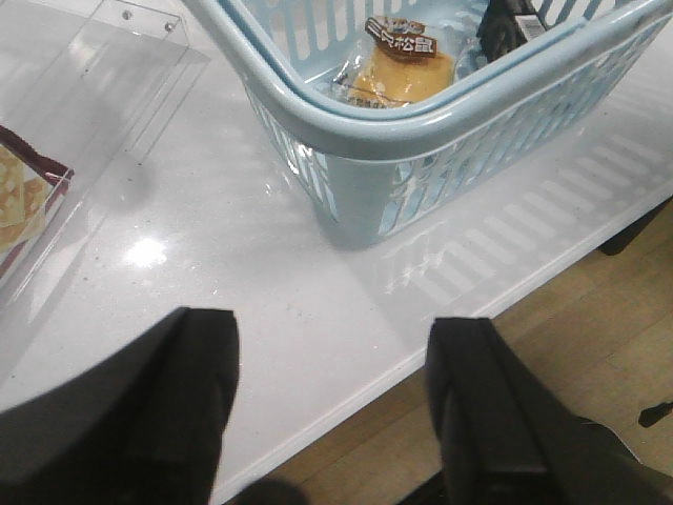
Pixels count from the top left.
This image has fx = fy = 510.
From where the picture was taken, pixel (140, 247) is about 391 millimetres away.
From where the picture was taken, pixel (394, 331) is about 358 millimetres away.
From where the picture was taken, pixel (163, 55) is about 481 millimetres away.
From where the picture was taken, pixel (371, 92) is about 384 millimetres away.
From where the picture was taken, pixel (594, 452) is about 74 millimetres away.
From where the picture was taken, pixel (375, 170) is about 273 millimetres away.
